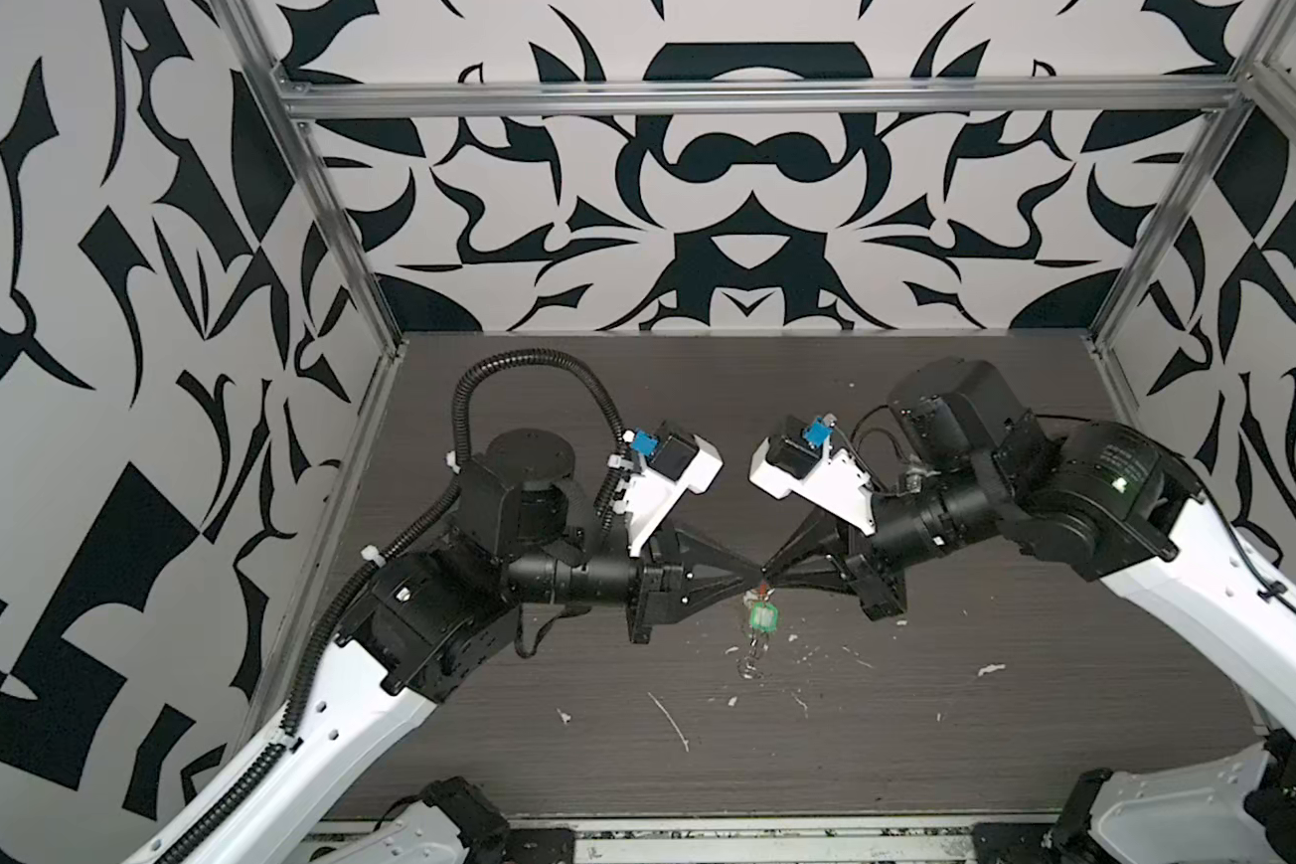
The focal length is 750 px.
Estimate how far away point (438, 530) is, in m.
0.502
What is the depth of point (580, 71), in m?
0.947
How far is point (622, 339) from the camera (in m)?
1.242
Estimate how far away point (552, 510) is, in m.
0.487
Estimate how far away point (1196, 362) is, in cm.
105.2
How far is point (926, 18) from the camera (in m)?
0.891
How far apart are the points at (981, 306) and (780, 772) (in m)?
0.799
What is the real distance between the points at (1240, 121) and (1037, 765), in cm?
82.9
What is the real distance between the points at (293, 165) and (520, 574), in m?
0.791
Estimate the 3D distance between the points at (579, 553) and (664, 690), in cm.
41.4
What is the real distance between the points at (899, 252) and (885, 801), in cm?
76.9
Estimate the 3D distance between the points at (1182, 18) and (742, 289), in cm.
66.3
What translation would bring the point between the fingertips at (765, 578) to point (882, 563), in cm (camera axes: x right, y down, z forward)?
7.6, -2.4, -6.2
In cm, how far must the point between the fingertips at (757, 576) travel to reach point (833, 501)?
10.5
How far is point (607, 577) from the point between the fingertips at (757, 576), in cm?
12.1
